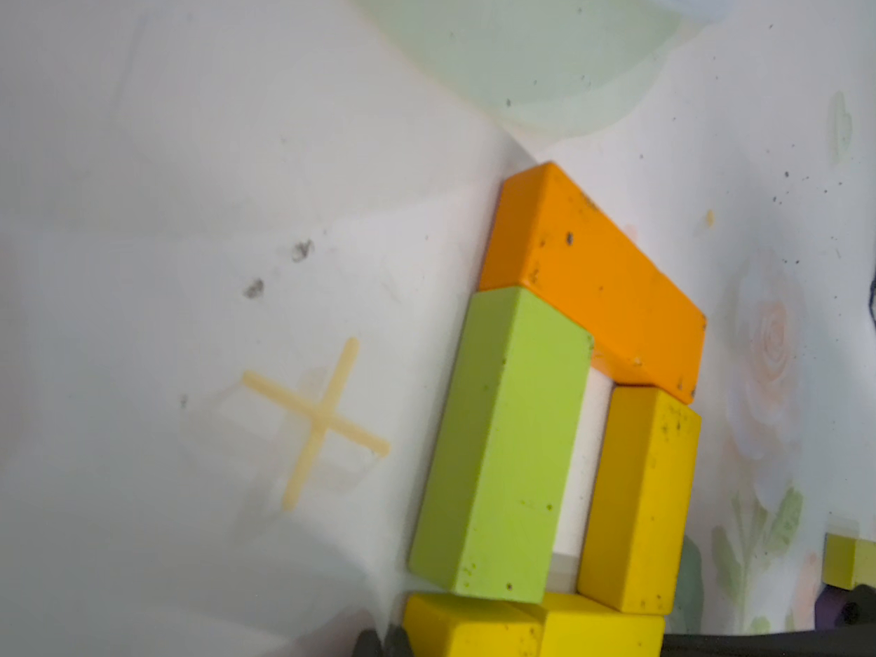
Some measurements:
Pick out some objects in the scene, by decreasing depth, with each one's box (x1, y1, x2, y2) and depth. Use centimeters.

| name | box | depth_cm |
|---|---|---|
| orange wooden block | [478, 163, 706, 403] | 10.4 |
| green wooden block | [409, 287, 592, 603] | 9.5 |

